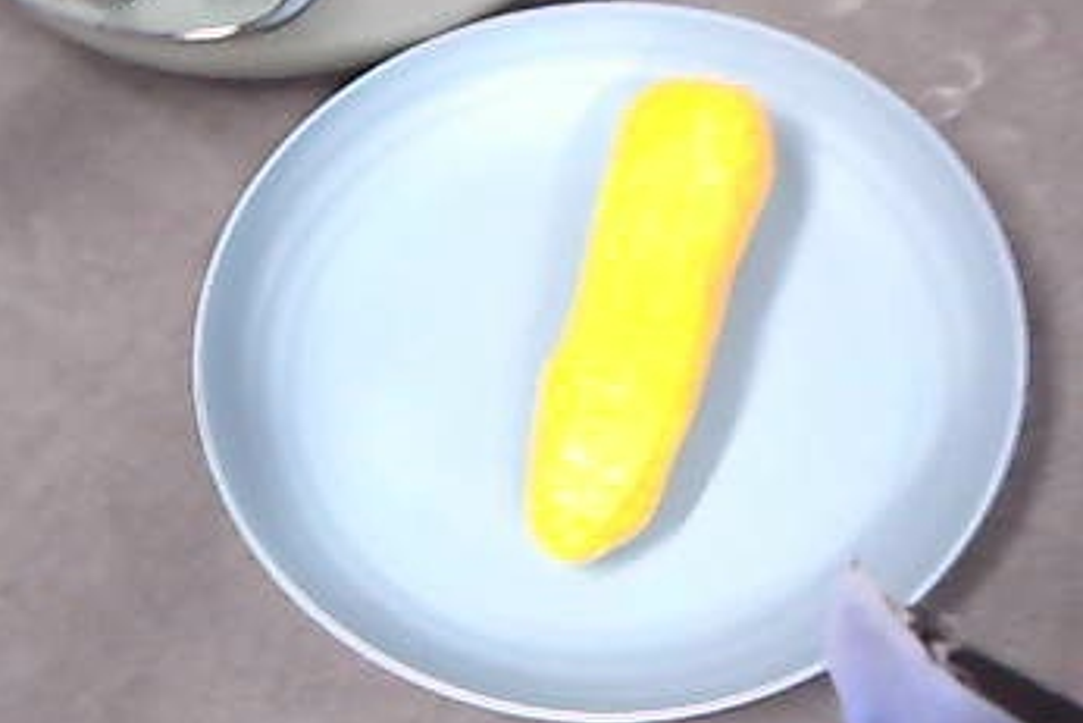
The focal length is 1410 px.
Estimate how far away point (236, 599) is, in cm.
35.5
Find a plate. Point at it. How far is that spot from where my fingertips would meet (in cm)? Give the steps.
Where the fingertips would meet: at (358, 628), depth ≈ 13.4 cm
Plate: at (367, 361), depth ≈ 37.3 cm
Ahead = object depth - fingertip depth = 37.3 - 13.4 = 23.9 cm
Right of the fingertips ≈ 0.2 cm
Down from the fingertips ≈ -2.4 cm
Total distance = sqrt(ahead^2 + right^2 + down^2) = sqrt(23.9^2 + 0.2^2 + (-2.4)^2) = 24.0 cm
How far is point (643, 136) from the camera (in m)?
0.358
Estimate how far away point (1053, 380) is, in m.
0.343
